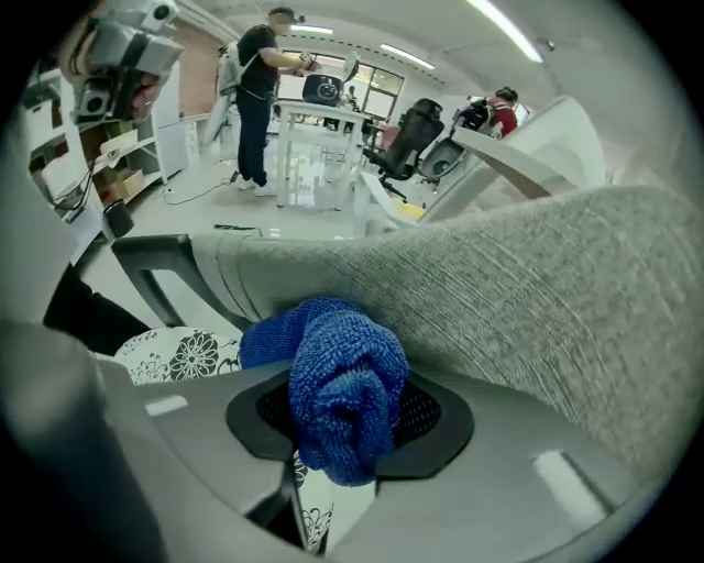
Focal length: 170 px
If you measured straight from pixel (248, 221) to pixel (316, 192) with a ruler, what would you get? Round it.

About 77 centimetres apart.

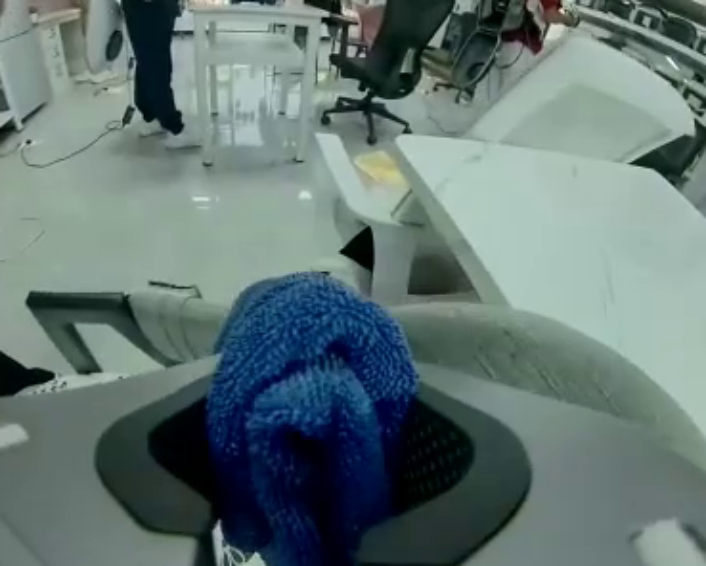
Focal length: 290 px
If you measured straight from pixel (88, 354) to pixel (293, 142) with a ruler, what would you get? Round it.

About 163 centimetres apart.

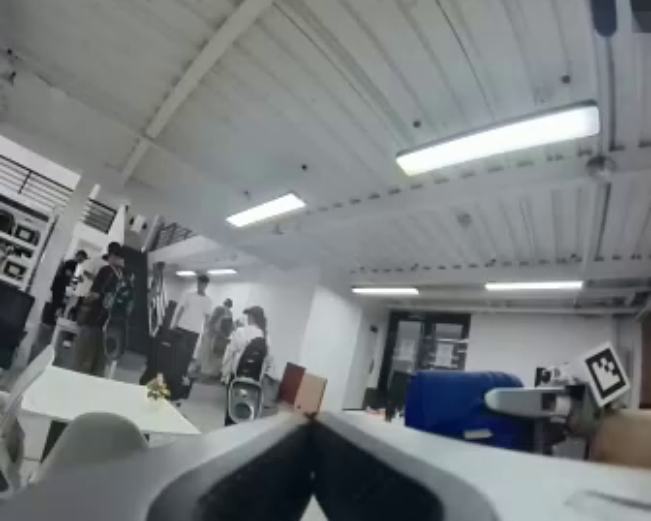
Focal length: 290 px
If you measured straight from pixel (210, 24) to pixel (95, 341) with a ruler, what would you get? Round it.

About 300 centimetres apart.

